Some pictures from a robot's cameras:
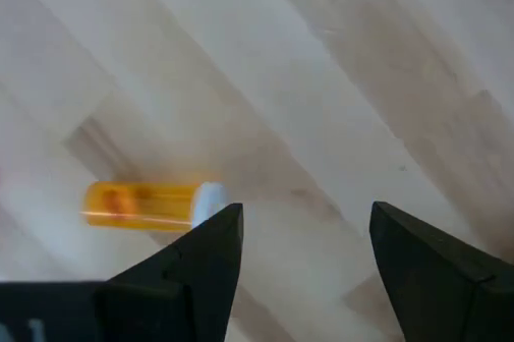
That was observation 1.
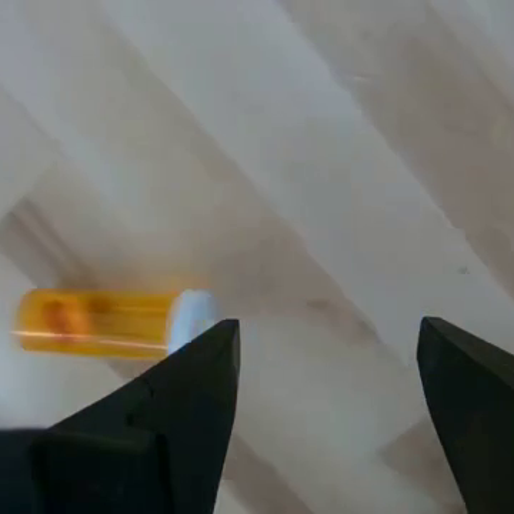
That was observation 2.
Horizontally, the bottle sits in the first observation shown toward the left.
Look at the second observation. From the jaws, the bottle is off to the left as seen in the photo.
